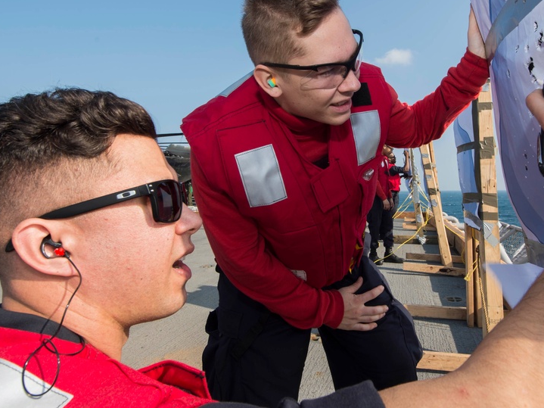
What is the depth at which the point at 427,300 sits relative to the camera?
5271mm

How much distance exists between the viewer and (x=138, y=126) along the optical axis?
1345 mm

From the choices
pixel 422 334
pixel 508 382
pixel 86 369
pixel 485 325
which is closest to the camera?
pixel 508 382

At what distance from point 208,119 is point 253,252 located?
0.59 metres

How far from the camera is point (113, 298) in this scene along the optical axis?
49.4 inches

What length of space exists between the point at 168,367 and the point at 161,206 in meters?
0.53

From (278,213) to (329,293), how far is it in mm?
516

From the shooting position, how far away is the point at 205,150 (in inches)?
70.9

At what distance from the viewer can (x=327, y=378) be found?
11.0 ft

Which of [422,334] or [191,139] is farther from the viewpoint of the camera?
[422,334]

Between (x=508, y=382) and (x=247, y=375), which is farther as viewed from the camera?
(x=247, y=375)

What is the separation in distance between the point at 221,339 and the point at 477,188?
2.34 m

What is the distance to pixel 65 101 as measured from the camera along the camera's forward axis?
1.29m

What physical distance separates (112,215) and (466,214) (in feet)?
11.6

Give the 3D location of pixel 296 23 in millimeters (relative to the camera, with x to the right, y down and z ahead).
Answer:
(100, -715, 1737)

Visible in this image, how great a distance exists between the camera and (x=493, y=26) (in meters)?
1.44

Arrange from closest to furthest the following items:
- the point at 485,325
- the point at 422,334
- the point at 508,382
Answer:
the point at 508,382 → the point at 485,325 → the point at 422,334

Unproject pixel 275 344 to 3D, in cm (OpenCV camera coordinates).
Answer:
(2, 67, 215)

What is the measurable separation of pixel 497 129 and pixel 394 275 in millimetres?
5265

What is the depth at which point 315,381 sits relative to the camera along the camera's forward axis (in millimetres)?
3335

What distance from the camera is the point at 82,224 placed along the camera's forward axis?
1203 millimetres

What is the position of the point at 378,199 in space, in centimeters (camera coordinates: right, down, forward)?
(173, -7, 710)

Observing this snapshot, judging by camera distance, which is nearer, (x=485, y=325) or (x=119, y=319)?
(x=119, y=319)
